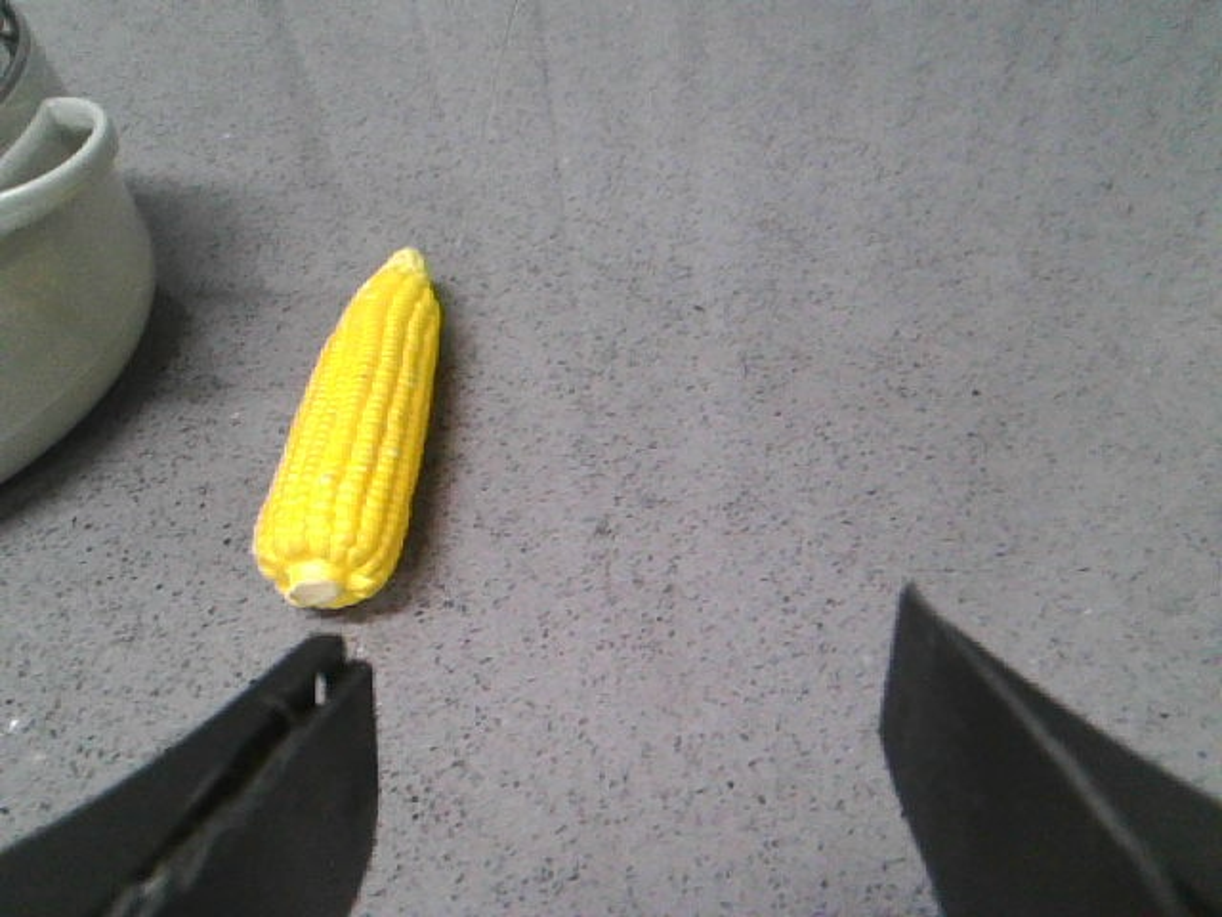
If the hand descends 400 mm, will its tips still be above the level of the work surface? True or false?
false
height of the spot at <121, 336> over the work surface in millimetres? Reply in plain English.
It's 34 mm up.
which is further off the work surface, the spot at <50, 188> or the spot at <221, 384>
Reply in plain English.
It's the spot at <50, 188>.
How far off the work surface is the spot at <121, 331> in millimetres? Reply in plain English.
Its height is 36 mm.
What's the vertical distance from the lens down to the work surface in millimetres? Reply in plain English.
It's 293 mm up.
